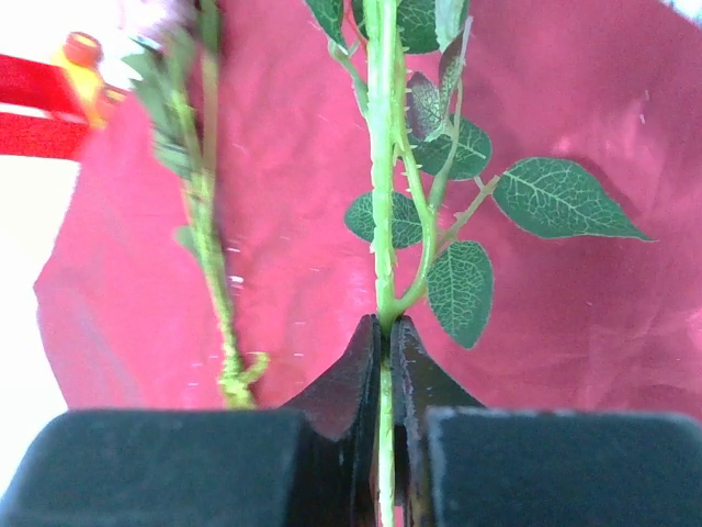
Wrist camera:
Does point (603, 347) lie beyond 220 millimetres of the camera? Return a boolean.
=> false
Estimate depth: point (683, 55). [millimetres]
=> Point (683, 55) sits about 130 millimetres away.
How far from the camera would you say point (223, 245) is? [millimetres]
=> About 287 millimetres from the camera.
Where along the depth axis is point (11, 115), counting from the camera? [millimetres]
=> The camera is 294 millimetres from point (11, 115).
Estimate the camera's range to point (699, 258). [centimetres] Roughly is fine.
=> It's about 13 centimetres away.
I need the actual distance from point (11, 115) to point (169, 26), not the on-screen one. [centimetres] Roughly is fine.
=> ~11 centimetres
